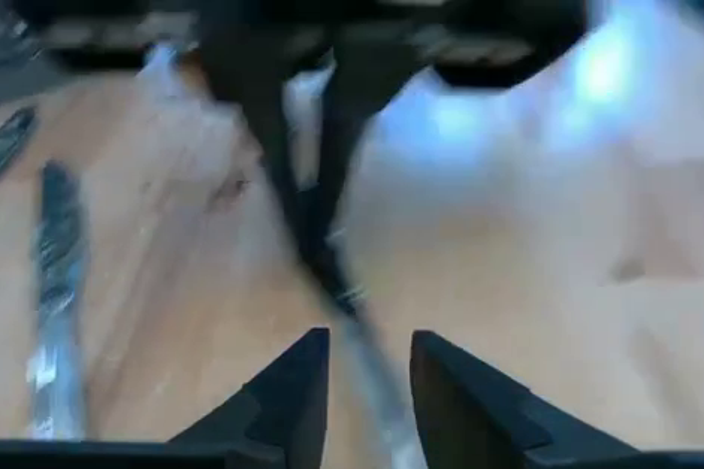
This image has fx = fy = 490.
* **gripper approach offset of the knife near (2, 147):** 7.5 inches
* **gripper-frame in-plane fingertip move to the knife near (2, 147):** left 7.8 inches / up 1.2 inches
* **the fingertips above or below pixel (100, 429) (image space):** above
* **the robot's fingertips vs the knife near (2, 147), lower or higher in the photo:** lower
